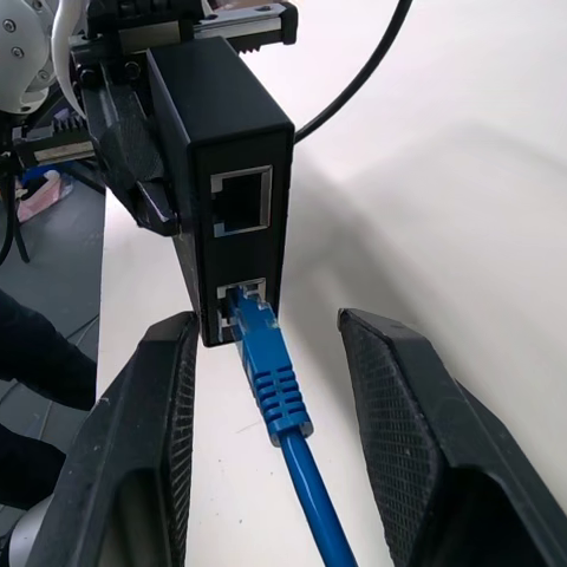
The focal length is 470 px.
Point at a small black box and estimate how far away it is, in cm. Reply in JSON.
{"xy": [226, 177], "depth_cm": 9.2}
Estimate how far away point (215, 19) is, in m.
0.145
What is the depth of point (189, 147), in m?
0.086
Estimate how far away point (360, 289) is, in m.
0.230
